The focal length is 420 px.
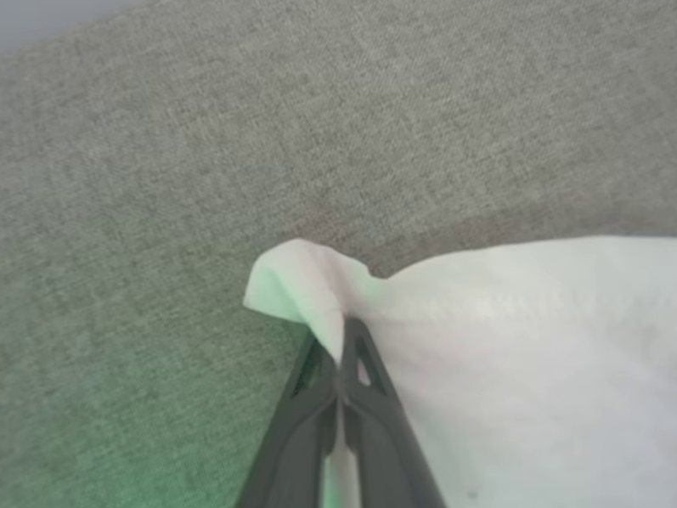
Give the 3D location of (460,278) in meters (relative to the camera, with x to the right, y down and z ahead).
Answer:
(0.027, 0.005, 0.090)

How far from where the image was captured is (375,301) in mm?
91

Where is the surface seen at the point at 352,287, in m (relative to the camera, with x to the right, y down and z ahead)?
(0.003, 0.007, 0.092)

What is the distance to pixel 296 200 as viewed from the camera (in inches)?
3.93

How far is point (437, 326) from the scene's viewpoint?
0.298 feet

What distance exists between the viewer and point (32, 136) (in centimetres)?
10.3

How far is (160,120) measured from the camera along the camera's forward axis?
104 millimetres

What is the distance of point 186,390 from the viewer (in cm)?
9.1

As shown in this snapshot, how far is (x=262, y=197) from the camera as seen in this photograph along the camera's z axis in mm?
100

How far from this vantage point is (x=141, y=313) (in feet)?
0.308

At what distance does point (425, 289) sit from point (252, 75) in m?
0.070

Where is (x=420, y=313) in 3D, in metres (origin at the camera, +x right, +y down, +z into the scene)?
(0.018, 0.013, 0.091)

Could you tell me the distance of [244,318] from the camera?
0.309 feet

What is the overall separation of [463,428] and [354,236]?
0.049 meters

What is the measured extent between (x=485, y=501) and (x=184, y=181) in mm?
101

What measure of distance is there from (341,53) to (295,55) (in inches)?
0.47

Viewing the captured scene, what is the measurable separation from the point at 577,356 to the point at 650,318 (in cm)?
1.9

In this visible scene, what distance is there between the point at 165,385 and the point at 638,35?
0.150 metres
